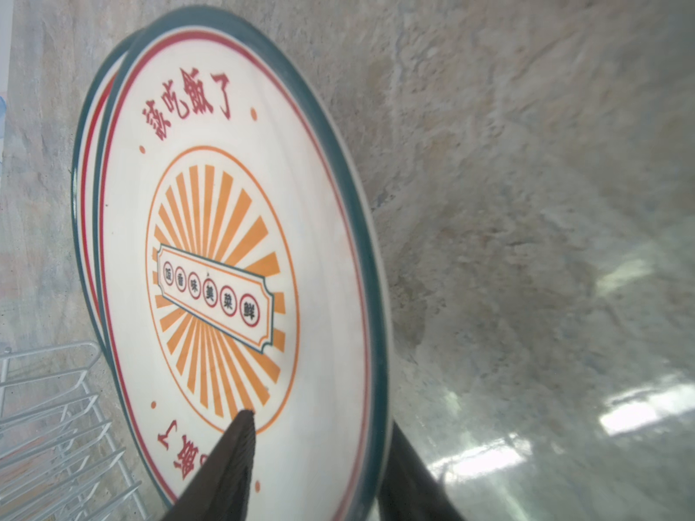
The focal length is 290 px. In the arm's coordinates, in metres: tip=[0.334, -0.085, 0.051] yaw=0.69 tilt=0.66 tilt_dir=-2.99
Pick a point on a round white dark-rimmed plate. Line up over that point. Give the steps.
Round white dark-rimmed plate: pixel (237, 265)
Going straight down, the gripper lands at: (318, 417)
Error right in the image ~ -0.044 m
Error up in the image ~ 0.044 m
Image right, in the arm's axes = (cos(yaw), sin(yaw)) = (cos(0.69), sin(0.69)) = (0.771, 0.637)
Image up, in the arm's axes = (-sin(yaw), cos(yaw)) = (-0.637, 0.771)
Move = error right * image right + error up * image up = -0.044 * (0.771, 0.637) + 0.044 * (-0.637, 0.771) = (-0.062, 0.006) m
New position = tip + move = (0.334, -0.085) + (-0.062, 0.006) = (0.272, -0.079) m
Distance to move = sqrt((-0.062)**2 + 0.006**2) = 0.062 m
Lined up already (within 0.02 m)? 0.062 >= 0.02, so no
